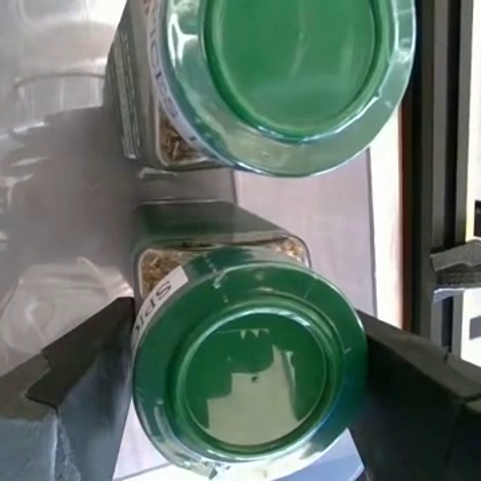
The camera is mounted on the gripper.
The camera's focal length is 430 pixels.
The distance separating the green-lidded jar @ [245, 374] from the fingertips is 0.03 m.
